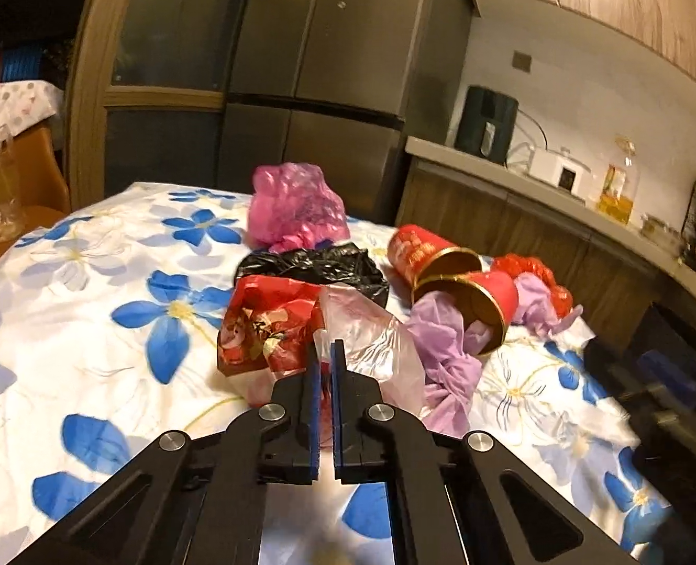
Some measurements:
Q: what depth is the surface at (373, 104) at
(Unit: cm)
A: Estimated at 80.2 centimetres.
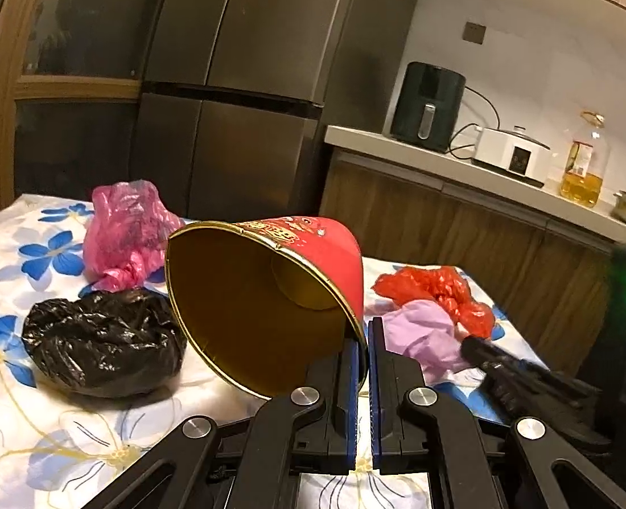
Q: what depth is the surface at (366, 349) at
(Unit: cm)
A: Estimated at 11.1 centimetres.
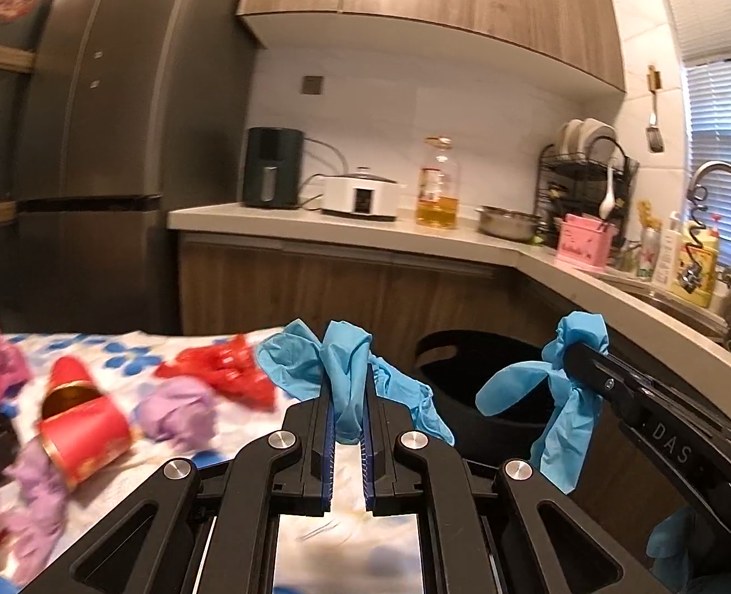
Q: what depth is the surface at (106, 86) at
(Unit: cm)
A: Estimated at 58.8 centimetres.
